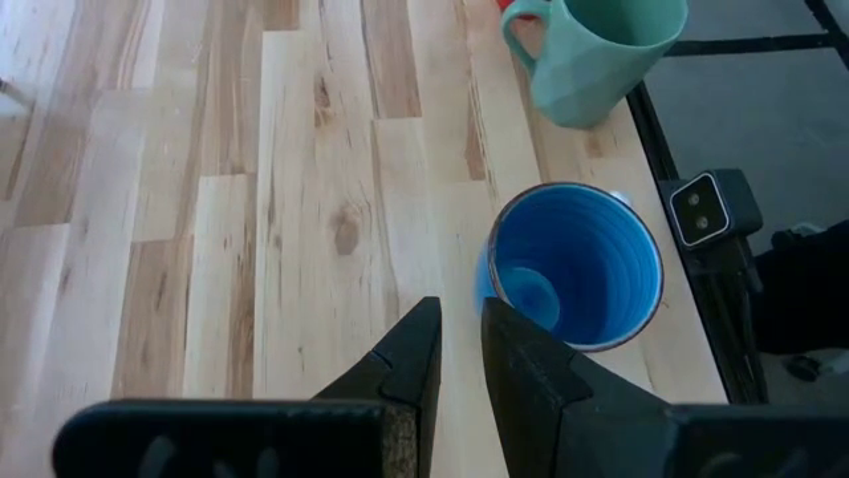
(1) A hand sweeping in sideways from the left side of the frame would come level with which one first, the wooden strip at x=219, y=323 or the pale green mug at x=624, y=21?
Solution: the wooden strip
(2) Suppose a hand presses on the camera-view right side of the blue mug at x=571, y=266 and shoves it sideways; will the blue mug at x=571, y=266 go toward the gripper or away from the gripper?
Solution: toward the gripper
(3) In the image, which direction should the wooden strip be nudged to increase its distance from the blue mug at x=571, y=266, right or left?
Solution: left
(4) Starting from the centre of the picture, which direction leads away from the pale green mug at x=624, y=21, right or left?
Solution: left
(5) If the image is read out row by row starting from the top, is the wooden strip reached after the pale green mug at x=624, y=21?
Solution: yes
